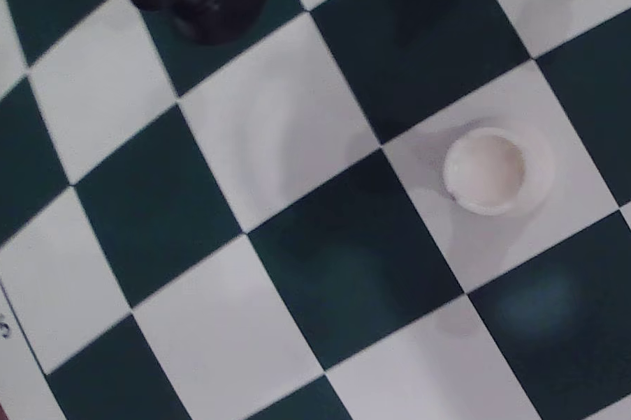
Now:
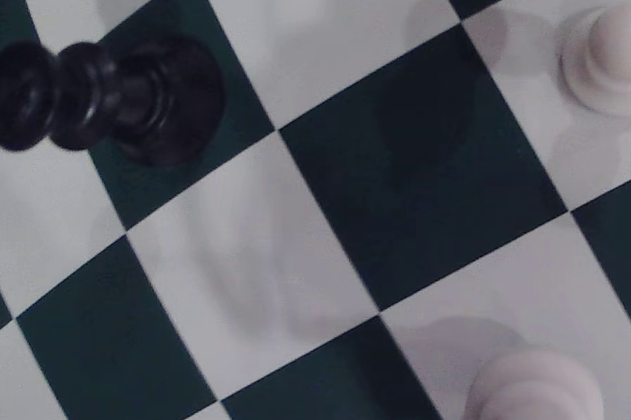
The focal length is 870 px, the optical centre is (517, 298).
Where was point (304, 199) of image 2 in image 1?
[326, 62]
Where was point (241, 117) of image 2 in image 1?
[279, 6]
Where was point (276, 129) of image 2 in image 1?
[307, 11]
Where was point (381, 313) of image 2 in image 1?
[382, 146]
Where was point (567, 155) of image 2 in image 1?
[531, 16]
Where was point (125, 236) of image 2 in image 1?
[177, 103]
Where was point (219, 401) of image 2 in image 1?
[245, 234]
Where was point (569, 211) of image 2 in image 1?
[533, 58]
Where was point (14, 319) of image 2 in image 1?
[71, 187]
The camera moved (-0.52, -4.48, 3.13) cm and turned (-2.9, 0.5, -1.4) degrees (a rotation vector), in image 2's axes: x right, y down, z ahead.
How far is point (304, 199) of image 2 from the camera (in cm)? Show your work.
Match in image 1: (326, 62)
Lens distortion: too large to triangulate
Depth by eye: about 14.5 cm
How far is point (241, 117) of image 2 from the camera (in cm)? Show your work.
Match in image 1: (279, 6)
Lens distortion: too large to triangulate
Depth by eye: about 14.2 cm
